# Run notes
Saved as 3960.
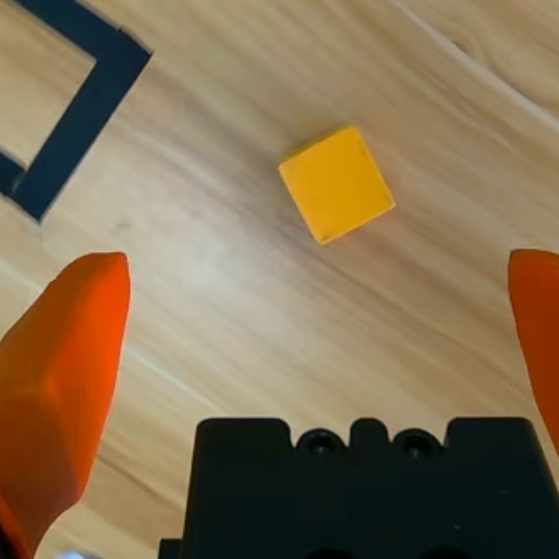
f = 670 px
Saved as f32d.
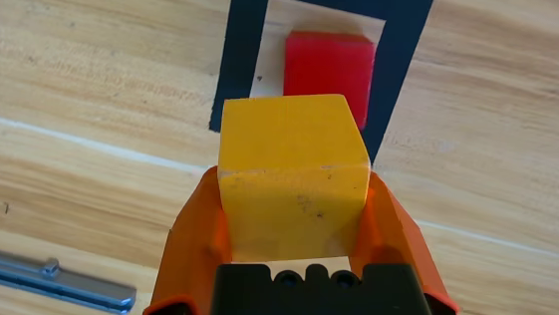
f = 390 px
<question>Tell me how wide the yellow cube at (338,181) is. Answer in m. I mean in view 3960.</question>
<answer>0.039 meters.</answer>
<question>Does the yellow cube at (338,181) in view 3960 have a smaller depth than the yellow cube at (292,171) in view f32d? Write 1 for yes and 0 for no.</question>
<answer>0</answer>
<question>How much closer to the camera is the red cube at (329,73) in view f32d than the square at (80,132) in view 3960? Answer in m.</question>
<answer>0.147 meters.</answer>
